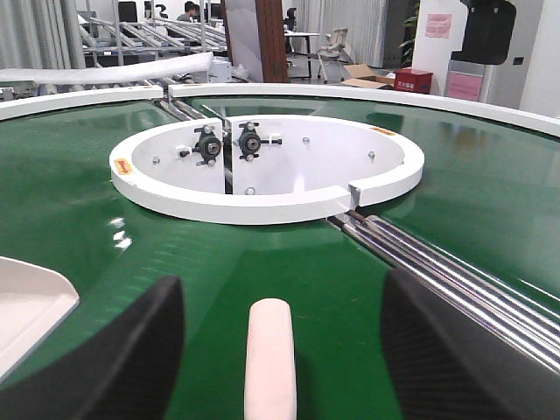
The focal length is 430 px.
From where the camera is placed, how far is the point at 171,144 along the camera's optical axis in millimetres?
1033

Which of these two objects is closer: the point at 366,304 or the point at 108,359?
the point at 108,359

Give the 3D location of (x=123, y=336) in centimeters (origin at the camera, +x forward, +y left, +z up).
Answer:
(8.9, 3.2, -2.9)

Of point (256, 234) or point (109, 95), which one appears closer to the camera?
point (256, 234)

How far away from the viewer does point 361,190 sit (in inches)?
27.98

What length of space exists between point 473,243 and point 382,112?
892 mm

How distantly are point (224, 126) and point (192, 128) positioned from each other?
93 mm

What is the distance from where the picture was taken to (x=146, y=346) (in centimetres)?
9.2

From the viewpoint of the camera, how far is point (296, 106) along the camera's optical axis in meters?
1.55

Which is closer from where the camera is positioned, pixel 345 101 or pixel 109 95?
pixel 109 95

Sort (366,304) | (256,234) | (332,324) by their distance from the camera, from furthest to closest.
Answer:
1. (256,234)
2. (366,304)
3. (332,324)

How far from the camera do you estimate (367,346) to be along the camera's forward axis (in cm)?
43.6

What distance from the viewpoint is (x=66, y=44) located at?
2.44 m

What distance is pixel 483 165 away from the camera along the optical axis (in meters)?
0.95

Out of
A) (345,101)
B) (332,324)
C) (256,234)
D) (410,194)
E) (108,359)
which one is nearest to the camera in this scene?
(108,359)

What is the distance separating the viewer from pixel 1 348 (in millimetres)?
422

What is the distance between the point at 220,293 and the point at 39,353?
0.19 meters

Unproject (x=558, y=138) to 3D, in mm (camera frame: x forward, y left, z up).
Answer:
(1138, -727, 149)

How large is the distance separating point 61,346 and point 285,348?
0.772 feet

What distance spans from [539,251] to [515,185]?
258 millimetres

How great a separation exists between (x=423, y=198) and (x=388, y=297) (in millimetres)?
713

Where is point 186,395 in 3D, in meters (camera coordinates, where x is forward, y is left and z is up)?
(0.378, 0.081, -0.174)

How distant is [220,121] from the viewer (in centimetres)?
112.3
